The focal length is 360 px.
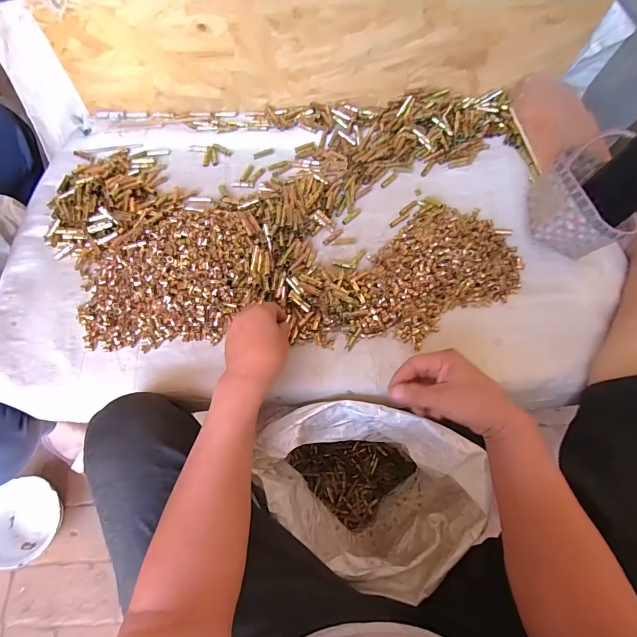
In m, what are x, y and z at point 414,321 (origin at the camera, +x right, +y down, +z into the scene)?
(0.142, 0.007, 0.552)

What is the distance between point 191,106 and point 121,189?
0.235 meters

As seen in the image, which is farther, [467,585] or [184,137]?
[184,137]

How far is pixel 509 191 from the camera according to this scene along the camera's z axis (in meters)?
0.679

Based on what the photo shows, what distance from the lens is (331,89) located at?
720 millimetres

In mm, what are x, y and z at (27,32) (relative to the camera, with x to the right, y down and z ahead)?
(-512, -499, 649)

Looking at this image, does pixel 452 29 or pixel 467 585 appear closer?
pixel 467 585

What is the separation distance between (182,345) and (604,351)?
1.979ft

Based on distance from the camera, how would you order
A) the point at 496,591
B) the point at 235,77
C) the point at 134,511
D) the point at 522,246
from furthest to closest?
the point at 235,77 → the point at 522,246 → the point at 496,591 → the point at 134,511

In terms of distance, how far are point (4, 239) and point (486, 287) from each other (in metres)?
0.867

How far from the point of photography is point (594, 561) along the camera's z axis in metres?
0.326

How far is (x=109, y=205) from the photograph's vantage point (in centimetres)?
59.8

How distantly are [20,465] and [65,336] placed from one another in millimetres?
203

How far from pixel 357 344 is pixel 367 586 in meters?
0.337

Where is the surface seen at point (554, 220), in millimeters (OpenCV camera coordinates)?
(346, -141, 566)

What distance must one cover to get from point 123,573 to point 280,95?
31.07 inches

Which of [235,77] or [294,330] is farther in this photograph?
[235,77]

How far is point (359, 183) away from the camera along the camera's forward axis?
0.684m

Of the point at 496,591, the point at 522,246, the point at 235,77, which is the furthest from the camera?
the point at 235,77

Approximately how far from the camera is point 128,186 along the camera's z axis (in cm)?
64.1

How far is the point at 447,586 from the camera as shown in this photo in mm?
446

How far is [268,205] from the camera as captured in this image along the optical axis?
2.041ft

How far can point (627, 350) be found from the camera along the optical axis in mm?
512
